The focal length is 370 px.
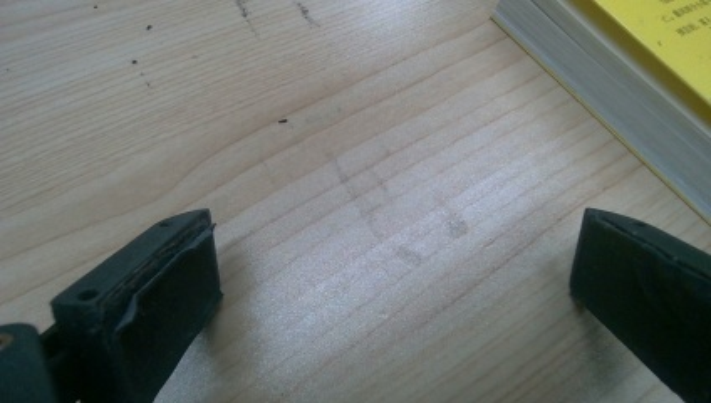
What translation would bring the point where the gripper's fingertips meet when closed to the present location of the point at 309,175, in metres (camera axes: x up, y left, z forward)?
(0.016, 0.024, -0.001)

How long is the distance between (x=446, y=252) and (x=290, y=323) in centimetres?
4.6

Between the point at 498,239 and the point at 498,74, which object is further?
the point at 498,74

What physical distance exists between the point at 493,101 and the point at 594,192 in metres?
0.04

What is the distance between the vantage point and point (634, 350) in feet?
0.23

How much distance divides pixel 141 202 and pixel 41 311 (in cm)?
3.7

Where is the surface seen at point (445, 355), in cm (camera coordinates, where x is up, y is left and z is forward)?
(-3.8, -2.2, 9.1)

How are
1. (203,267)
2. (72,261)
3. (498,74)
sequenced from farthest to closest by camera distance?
(498,74)
(72,261)
(203,267)

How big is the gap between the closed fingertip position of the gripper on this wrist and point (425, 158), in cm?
2.4

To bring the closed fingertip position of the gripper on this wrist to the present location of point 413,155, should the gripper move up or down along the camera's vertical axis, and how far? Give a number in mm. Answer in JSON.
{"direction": "up", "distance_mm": 22}

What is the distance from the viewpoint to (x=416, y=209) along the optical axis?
0.11 meters

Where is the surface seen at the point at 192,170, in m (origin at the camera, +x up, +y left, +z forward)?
(0.010, 0.051, 0.113)

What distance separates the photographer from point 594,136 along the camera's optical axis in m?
0.12

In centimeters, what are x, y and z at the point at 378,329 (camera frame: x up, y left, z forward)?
(-3.3, -0.6, 9.4)

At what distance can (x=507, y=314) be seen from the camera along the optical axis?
9.5 cm

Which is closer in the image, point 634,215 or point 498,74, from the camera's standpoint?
point 634,215

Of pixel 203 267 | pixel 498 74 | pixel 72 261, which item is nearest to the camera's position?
pixel 203 267

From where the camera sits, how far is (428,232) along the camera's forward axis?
0.342 feet

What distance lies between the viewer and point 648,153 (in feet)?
0.37

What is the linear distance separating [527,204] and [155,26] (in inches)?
5.89

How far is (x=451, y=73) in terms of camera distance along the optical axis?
12.9 centimetres

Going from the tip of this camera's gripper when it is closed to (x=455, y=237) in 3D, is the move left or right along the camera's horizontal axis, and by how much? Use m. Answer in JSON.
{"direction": "right", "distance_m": 0.019}

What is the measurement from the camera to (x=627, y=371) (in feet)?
0.29

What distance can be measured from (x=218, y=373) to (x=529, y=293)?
0.08 metres

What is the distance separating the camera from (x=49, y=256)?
103 millimetres
